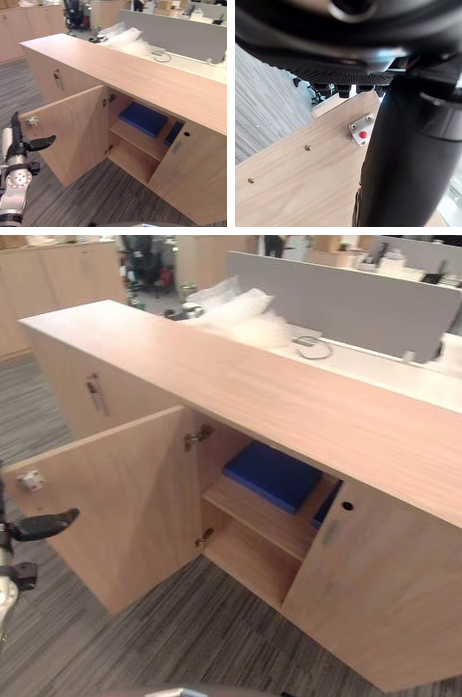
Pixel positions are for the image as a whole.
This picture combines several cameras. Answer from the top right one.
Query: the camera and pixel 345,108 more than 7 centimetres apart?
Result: Yes.
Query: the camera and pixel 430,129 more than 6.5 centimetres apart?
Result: No.
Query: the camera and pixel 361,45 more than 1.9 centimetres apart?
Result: Yes.
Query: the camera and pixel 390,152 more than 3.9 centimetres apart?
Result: Yes.
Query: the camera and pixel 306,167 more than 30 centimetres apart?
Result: No.
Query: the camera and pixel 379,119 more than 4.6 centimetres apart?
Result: Yes.
